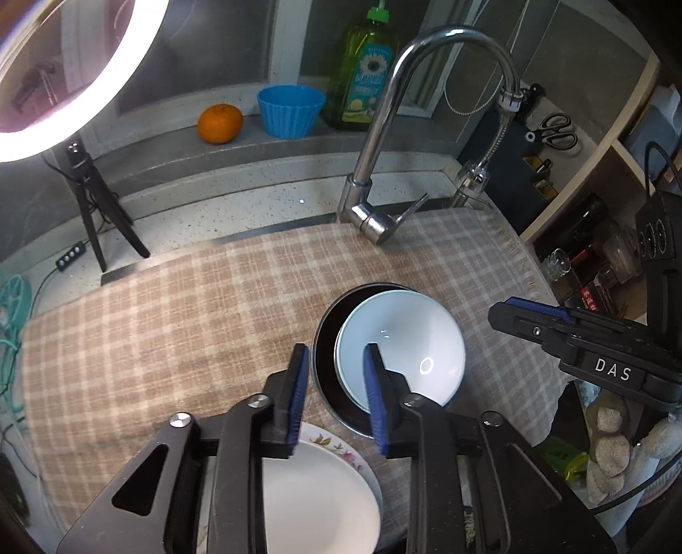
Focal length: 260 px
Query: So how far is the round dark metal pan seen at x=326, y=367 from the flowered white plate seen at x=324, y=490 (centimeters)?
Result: ~13.3 centimeters
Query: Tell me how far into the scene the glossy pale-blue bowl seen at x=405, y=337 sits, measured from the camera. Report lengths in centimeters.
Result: ~22.6 centimeters
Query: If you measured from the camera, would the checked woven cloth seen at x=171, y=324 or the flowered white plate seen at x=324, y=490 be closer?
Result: the flowered white plate
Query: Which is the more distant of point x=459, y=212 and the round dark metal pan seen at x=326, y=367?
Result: point x=459, y=212
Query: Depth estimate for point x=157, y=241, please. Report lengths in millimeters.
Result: ~333 millimeters
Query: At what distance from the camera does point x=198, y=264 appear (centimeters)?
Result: ~29.6 centimeters
